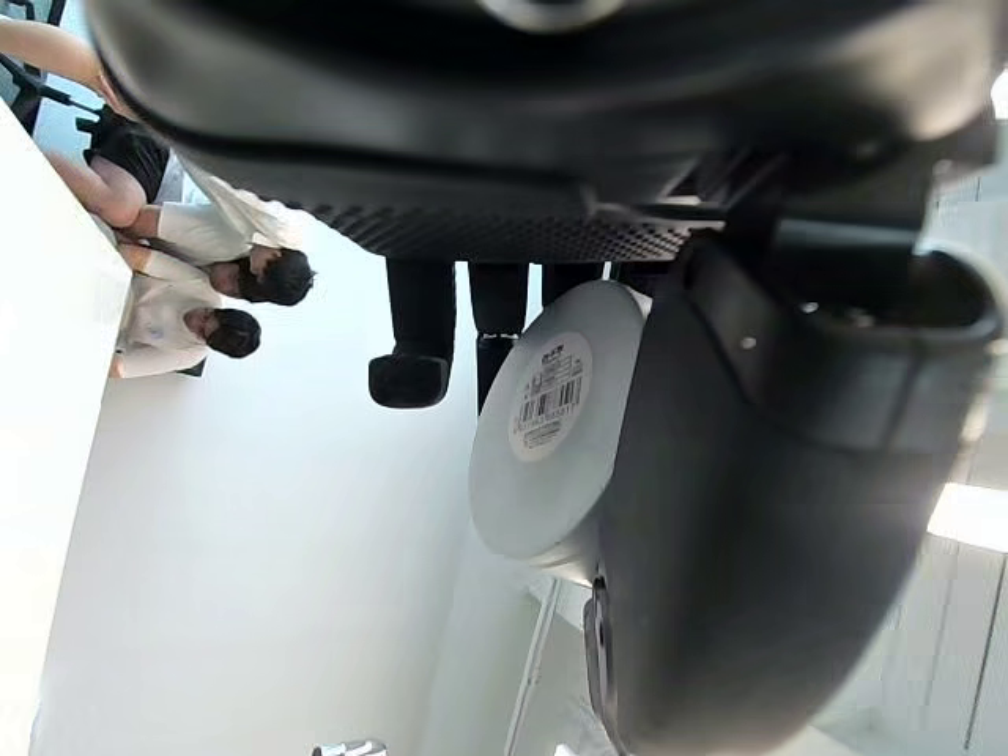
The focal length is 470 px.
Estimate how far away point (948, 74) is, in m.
0.04
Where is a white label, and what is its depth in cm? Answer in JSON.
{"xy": [555, 386], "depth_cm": 9.7}
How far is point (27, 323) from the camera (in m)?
0.46
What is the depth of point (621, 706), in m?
0.07
